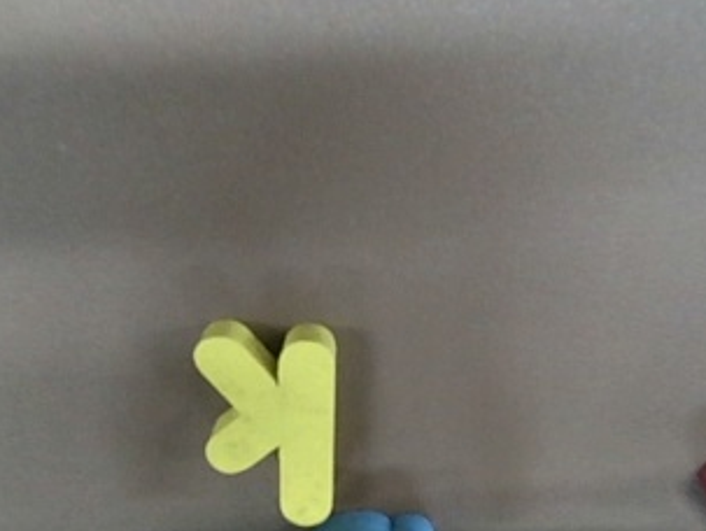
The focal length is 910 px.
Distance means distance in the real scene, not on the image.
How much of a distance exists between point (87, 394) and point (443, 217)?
6.6 centimetres

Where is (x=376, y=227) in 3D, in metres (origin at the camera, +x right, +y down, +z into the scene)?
(0.004, -0.006, 0.140)

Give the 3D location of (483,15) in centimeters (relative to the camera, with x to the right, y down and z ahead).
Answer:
(1.9, -3.6, 13.0)

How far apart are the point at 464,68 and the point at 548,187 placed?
2.2 cm

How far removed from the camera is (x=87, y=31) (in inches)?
5.20

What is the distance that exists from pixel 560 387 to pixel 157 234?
6.9cm

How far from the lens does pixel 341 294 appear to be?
14.3 centimetres

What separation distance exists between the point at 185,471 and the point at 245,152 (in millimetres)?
57

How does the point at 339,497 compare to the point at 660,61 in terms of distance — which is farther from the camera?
the point at 339,497

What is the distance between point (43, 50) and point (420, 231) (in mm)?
62

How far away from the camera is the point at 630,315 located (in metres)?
0.143

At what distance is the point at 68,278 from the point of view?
0.472 feet

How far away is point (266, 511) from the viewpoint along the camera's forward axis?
156mm

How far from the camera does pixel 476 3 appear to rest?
5.09 inches

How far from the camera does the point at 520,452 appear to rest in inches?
5.95

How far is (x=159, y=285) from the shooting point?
0.144 metres

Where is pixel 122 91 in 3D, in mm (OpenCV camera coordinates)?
(-34, -26, 135)

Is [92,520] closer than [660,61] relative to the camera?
No

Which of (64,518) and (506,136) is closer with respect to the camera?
(506,136)

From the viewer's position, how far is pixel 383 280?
0.467 feet

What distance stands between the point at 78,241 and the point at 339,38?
0.169 feet
